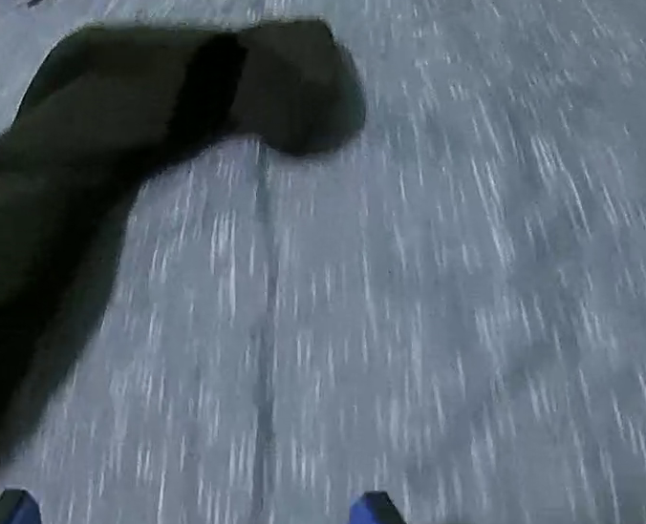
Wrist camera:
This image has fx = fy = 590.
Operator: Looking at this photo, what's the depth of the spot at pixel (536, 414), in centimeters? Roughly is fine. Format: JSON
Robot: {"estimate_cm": 16}
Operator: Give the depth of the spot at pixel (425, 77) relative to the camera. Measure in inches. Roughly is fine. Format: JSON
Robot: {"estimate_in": 10}
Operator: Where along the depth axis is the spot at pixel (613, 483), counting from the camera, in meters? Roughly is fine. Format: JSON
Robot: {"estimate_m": 0.14}
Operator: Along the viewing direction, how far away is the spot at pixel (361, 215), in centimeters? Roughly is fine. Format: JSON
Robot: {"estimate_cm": 22}
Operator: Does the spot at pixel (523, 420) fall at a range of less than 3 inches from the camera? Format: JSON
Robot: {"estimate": false}
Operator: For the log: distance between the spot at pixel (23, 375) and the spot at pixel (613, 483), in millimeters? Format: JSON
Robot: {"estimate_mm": 224}
